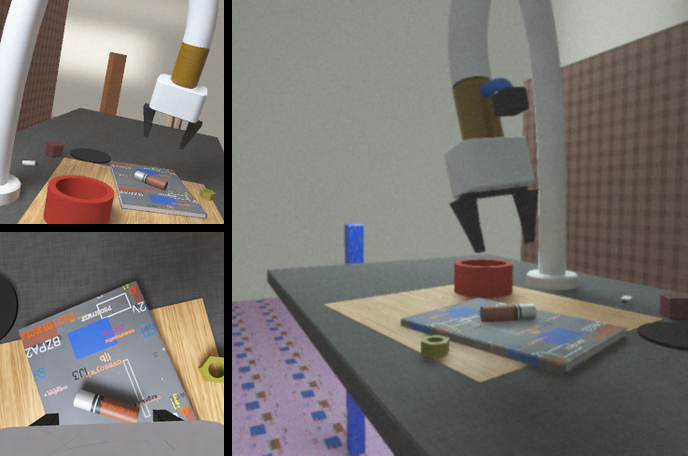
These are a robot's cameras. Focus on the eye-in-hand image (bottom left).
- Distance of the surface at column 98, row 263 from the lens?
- About 10.1 inches from the camera.
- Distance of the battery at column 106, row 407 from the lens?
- About 8.2 inches from the camera.
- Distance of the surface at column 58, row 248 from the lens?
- About 10.4 inches from the camera.
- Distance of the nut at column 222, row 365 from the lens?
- About 8.8 inches from the camera.
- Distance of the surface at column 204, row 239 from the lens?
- About 9.9 inches from the camera.
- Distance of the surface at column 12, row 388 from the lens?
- About 9.7 inches from the camera.
